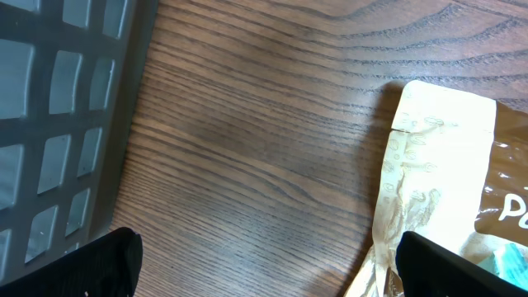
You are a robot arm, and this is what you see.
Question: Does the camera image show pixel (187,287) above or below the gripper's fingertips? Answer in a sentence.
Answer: Pixel (187,287) appears below the gripper's fingertips in the camera image.

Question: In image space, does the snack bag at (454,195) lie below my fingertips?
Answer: No.

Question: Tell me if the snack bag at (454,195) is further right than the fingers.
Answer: Yes

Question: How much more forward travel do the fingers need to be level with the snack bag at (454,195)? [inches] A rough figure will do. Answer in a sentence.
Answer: The remaining forward travel before the fingers are even with the snack bag at (454,195) is 1 in.

